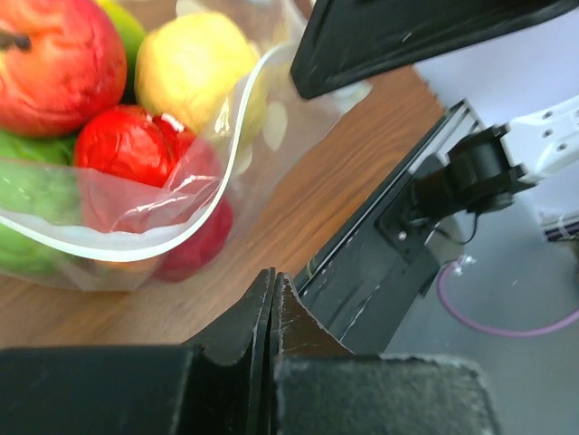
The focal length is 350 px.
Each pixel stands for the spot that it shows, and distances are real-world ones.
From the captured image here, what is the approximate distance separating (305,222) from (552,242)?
1.819 ft

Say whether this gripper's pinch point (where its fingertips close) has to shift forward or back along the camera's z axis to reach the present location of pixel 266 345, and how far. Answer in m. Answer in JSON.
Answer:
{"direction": "back", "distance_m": 0.072}

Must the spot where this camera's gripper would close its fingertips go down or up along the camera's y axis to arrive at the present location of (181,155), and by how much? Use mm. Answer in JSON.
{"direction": "up", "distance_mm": 51}

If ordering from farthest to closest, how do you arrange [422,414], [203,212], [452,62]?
1. [452,62]
2. [203,212]
3. [422,414]

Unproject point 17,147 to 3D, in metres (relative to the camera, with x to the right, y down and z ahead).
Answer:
(-0.117, -0.031, 0.146)

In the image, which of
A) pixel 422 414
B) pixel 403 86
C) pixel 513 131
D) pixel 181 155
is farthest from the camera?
pixel 403 86

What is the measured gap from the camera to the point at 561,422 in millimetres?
515

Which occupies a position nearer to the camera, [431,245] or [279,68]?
[279,68]

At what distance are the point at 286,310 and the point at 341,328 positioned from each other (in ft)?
0.943

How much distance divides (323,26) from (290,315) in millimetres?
90

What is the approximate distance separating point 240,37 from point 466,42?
0.127 meters

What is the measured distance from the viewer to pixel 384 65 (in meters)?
0.114

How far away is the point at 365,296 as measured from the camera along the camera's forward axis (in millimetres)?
396

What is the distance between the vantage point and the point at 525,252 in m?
0.611

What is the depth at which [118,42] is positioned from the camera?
151 mm

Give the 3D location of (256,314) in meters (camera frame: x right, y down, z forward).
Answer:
(-0.010, 0.025, 0.094)

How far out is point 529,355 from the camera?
525mm

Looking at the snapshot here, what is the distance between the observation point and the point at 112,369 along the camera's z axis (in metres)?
0.032

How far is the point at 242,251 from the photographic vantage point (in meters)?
0.340

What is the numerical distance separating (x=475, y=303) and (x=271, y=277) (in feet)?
1.514

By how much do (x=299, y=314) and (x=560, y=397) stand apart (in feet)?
2.115

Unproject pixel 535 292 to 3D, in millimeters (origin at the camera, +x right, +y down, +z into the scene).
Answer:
(405, 121, 588)

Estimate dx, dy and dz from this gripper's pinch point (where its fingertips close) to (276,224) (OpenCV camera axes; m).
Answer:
(-0.012, -0.020, 0.222)

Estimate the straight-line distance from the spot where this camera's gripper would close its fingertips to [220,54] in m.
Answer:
0.115

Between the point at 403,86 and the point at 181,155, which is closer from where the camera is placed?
the point at 181,155

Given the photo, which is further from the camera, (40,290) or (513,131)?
(513,131)

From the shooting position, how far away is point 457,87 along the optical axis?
663 millimetres
